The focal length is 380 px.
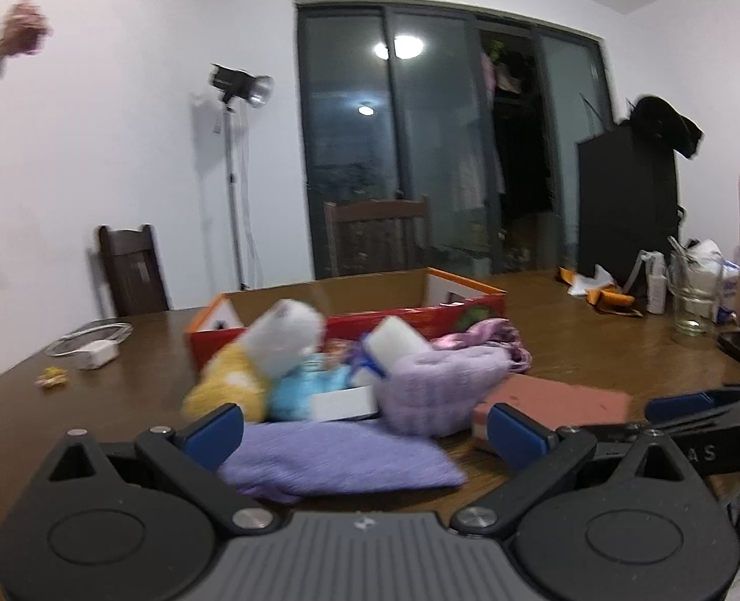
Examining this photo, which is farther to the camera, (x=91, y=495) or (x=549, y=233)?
(x=549, y=233)

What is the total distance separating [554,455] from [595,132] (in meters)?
3.12

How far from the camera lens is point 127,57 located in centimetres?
95.3

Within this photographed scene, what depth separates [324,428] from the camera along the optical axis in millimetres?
228

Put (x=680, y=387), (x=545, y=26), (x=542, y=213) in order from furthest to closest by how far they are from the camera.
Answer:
(x=542, y=213) > (x=545, y=26) > (x=680, y=387)

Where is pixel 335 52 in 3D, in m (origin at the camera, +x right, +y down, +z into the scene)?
(-0.209, -1.546, 2.040)

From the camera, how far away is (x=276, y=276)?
2.12 metres

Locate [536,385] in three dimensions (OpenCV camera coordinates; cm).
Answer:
(12.5, 6.3, 26.6)

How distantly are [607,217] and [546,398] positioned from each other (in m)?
0.64

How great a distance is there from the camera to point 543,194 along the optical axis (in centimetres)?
286.0

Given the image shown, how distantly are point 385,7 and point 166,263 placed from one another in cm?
204.6

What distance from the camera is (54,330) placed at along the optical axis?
62.9cm

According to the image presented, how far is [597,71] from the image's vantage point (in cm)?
226.9

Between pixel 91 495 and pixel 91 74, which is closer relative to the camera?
pixel 91 495

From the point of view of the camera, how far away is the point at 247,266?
2.07 metres

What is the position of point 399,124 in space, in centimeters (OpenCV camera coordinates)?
(18.0, -107.6, 217.9)

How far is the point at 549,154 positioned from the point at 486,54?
3.270 ft

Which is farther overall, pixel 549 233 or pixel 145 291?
pixel 549 233

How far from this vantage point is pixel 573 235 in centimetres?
254.0

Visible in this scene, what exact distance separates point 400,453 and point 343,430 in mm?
39

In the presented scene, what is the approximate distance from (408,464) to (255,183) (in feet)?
6.69

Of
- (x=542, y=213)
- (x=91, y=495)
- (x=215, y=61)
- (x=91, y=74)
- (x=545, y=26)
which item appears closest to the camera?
(x=91, y=495)

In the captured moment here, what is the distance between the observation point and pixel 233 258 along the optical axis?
6.745 feet
